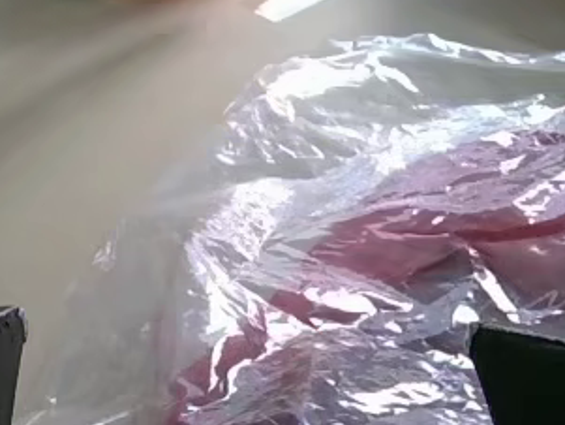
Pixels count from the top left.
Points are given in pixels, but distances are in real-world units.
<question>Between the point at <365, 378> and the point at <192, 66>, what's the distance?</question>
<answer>About 11.1 in.</answer>
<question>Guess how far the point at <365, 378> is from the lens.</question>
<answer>That's 4.8 in.</answer>
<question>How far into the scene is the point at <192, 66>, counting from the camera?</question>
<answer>14.9 in or so.</answer>
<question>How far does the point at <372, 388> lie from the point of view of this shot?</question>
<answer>It's 4.7 in away.</answer>
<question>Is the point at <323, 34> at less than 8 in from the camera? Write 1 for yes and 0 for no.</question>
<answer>0</answer>
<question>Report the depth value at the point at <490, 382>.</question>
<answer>It's 3.9 in away.</answer>
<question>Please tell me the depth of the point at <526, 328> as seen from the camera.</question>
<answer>Its depth is about 3.7 in.</answer>
